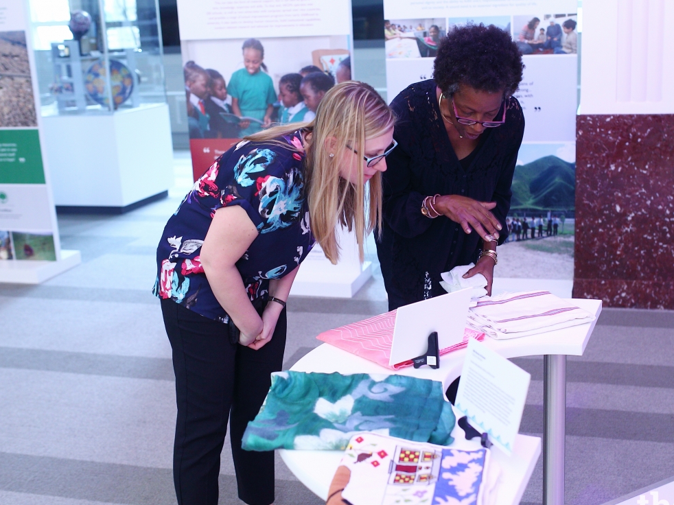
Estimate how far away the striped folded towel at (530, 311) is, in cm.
193.8
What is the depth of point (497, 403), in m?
1.423
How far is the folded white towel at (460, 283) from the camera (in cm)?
217.6
